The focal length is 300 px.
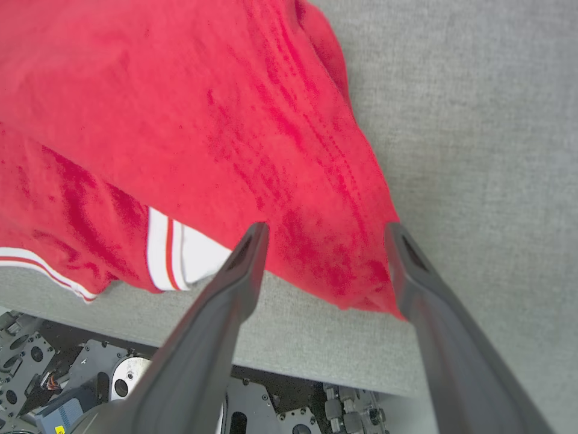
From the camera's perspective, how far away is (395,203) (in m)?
0.144

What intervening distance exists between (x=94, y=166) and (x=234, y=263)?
120mm

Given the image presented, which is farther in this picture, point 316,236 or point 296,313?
point 296,313

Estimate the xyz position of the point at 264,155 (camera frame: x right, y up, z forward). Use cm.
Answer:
(-1.2, 3.1, 14.8)

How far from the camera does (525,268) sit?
0.132 metres

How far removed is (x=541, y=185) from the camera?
126mm

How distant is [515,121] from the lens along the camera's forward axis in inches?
4.98

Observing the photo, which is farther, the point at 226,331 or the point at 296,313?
the point at 296,313

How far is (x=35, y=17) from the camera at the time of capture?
16.7 cm

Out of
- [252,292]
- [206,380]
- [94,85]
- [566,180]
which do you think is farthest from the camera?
[94,85]

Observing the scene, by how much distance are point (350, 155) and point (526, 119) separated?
0.086m

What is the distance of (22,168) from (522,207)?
0.273m

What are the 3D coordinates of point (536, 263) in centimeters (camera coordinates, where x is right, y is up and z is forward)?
(12.2, -2.3, 13.1)

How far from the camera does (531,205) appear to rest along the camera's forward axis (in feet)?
0.421

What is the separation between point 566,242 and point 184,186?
193 mm

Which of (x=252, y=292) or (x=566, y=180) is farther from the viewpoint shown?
(x=566, y=180)

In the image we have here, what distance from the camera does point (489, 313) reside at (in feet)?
0.458

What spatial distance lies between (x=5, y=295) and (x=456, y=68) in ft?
1.052

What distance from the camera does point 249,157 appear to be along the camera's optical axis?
15.0cm

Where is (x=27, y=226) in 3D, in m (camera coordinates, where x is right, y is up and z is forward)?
(-0.150, -0.006, 0.178)

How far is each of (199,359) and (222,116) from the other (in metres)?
0.115

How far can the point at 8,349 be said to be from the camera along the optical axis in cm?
43.6

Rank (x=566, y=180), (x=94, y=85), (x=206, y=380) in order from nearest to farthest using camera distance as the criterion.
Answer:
(x=206, y=380) → (x=566, y=180) → (x=94, y=85)
